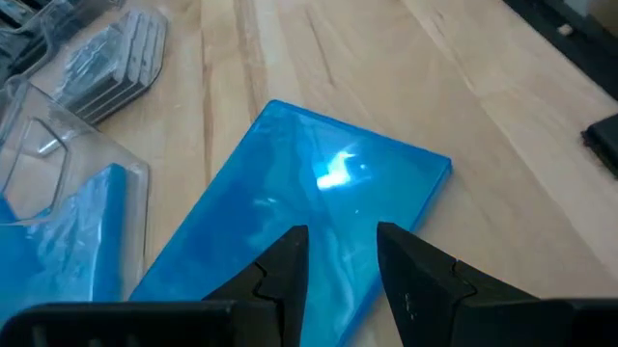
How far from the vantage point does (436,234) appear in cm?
15.2

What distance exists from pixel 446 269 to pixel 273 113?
0.598 ft

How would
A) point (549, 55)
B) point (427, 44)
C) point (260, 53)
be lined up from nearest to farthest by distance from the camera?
point (549, 55) → point (427, 44) → point (260, 53)

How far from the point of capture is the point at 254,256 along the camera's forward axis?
0.189 meters

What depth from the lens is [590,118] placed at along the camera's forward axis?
14.4cm

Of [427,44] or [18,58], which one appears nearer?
[427,44]

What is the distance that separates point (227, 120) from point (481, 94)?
19.1 cm

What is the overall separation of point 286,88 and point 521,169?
0.567ft

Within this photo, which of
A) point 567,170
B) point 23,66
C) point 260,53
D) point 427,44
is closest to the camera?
point 567,170

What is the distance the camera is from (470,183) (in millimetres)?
155

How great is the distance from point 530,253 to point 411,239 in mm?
79

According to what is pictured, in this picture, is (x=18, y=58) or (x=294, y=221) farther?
(x=18, y=58)

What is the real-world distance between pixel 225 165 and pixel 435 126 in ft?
0.474

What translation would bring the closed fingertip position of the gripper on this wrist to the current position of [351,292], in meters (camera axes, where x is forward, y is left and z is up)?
(0.044, -0.009, -0.038)

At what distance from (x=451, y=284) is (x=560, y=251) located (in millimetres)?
99

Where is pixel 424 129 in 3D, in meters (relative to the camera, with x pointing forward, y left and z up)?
(0.180, -0.065, 0.027)

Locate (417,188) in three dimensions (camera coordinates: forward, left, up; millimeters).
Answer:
(162, -55, -6)

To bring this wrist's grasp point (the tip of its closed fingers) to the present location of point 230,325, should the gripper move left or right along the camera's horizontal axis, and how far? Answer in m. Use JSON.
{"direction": "left", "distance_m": 0.019}

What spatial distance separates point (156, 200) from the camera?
0.857 ft

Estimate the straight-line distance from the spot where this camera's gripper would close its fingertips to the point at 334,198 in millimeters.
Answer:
70

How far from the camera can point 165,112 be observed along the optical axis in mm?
319

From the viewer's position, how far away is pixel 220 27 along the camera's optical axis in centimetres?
34.9

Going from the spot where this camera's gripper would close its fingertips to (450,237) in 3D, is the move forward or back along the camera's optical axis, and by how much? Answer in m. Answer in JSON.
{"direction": "forward", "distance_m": 0.039}

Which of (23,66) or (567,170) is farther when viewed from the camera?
(23,66)

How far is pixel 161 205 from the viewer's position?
0.255 metres

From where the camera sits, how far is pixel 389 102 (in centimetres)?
19.9

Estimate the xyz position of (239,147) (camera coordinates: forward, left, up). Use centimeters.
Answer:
(22.9, 5.2, 2.1)
